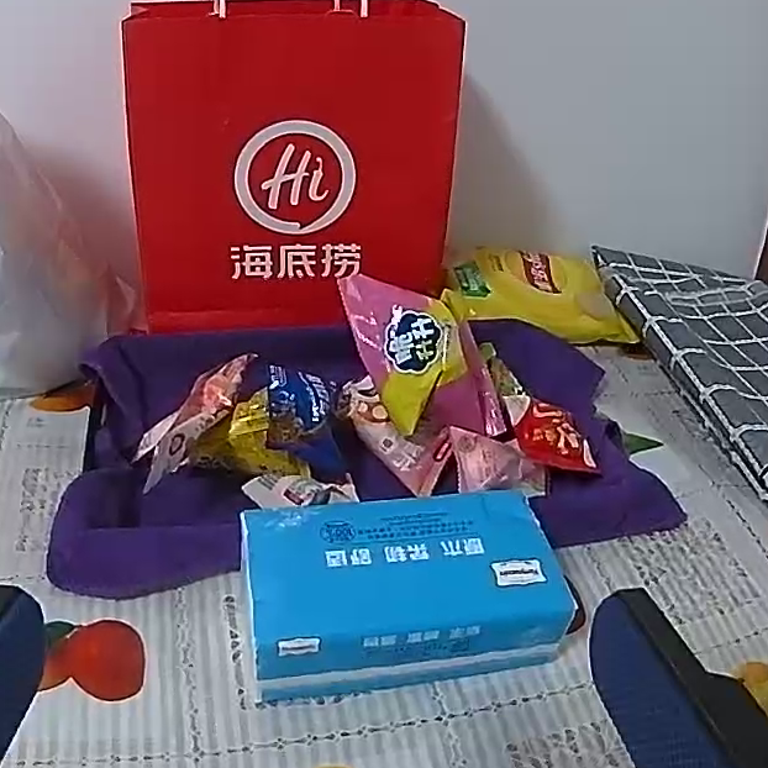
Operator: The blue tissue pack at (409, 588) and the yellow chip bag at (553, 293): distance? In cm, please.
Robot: about 38.0 cm
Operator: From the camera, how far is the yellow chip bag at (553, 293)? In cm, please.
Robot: about 63.8 cm
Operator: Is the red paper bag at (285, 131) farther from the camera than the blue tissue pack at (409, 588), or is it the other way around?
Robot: the red paper bag
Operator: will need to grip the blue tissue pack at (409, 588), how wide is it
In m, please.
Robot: about 0.093 m
